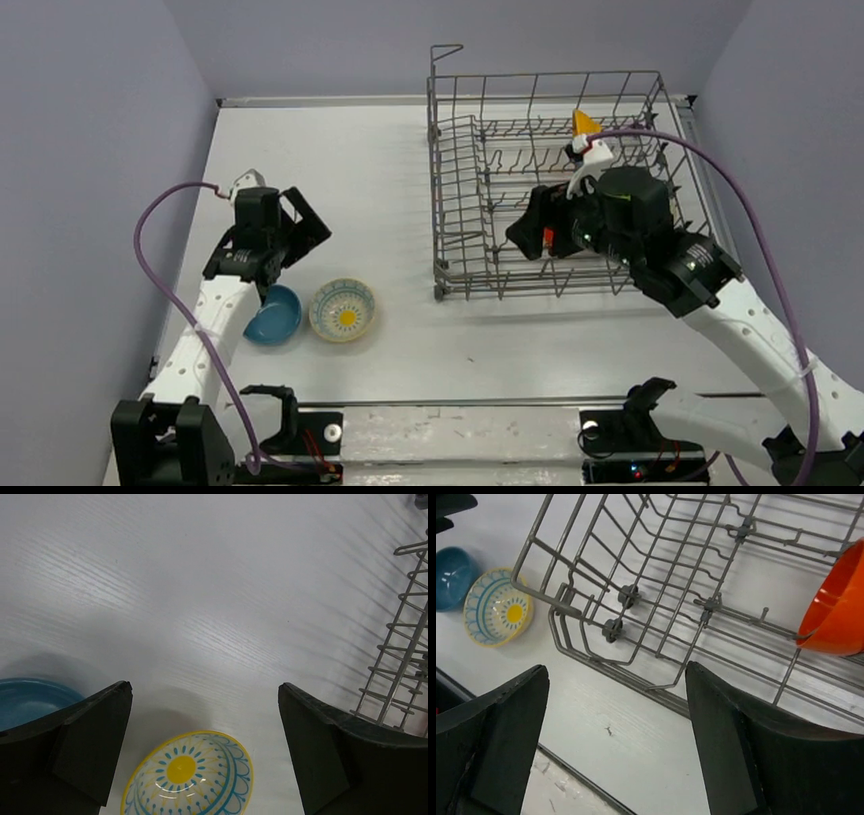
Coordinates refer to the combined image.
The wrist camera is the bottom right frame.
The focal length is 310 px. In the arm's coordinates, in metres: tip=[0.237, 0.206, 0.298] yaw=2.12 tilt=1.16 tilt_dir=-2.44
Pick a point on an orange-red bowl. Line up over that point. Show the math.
Orange-red bowl: at (843, 607)
Where the gripper would land: (695, 693)
Gap right in the image: about 0.139 m
Gap up in the image: about 0.057 m
Image right, in the arm's axes = (cos(yaw), sin(yaw)) = (cos(2.12), sin(2.12)) = (-0.522, 0.853)
Image up, in the arm's axes = (-sin(yaw), cos(yaw)) = (-0.853, -0.522)
Move = gap right * image right + gap up * image up = 0.139 * (-0.522, 0.853) + 0.057 * (-0.853, -0.522) = (-0.121, 0.089) m
New position = tip + move = (0.237, 0.206) + (-0.121, 0.089) = (0.116, 0.295) m
Distance to move = sqrt((-0.121)^2 + 0.089^2) = 0.150 m
Already lined up (within 0.02 m)? 0.150 >= 0.02, so no
